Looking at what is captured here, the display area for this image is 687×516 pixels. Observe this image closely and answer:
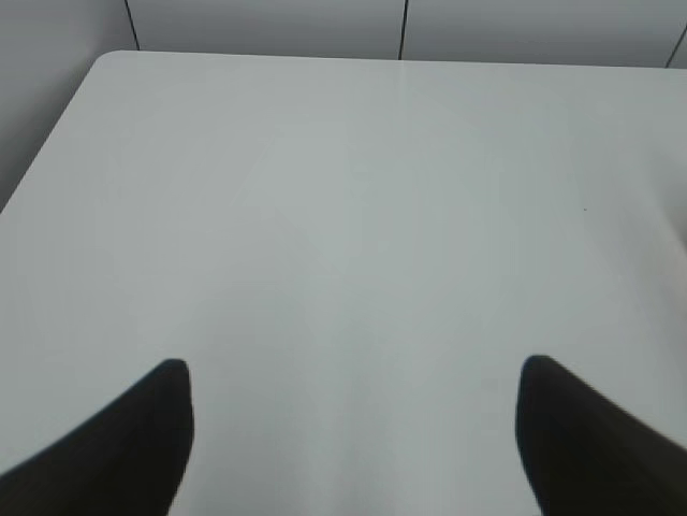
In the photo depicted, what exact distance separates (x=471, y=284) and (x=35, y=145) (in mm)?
506

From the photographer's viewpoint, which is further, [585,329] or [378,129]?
[378,129]

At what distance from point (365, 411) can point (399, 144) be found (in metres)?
0.309

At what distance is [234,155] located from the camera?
1.838 feet

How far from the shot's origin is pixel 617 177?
54.8 cm

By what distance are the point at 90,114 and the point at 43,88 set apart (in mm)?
64

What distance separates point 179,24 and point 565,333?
2.126 ft

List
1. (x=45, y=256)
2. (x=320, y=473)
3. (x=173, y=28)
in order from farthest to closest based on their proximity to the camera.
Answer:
(x=173, y=28) → (x=45, y=256) → (x=320, y=473)

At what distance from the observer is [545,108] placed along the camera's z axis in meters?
0.632

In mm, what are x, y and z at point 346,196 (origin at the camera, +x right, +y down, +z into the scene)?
(2, -44, 521)

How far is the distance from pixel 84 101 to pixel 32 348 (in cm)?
34.0

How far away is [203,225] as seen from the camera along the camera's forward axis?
1.602 feet

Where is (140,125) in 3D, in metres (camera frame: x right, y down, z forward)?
(-0.227, -0.128, 0.592)

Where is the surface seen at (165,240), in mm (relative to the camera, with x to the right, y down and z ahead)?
(-159, 0, 474)

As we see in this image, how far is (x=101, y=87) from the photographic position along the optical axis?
0.644 meters

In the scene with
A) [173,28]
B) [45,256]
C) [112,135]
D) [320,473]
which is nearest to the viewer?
[320,473]

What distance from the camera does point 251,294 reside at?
0.436 meters

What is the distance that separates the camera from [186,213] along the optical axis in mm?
498

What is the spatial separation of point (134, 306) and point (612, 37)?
72.0cm

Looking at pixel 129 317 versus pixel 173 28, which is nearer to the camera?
pixel 129 317

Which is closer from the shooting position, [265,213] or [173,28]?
[265,213]

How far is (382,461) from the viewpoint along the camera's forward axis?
1.140ft

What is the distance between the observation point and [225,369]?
389 mm
